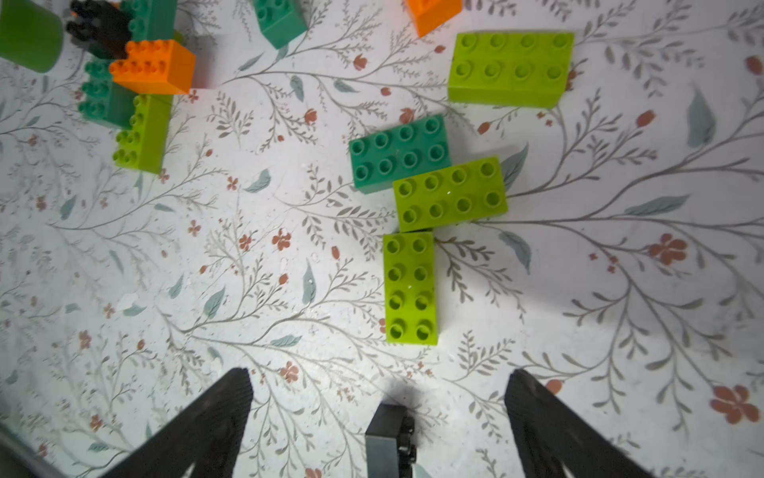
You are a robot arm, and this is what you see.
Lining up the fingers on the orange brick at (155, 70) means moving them 18.1 centimetres to the left and 10.2 centimetres up.
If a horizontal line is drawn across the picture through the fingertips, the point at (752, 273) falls above it.
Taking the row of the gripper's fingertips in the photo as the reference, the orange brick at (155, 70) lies above it.
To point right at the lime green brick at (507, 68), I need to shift 7.3 centimetres to the right and 9.9 centimetres up.
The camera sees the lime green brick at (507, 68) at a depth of 15.4 centimetres.
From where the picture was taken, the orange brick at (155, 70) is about 21.3 centimetres away.
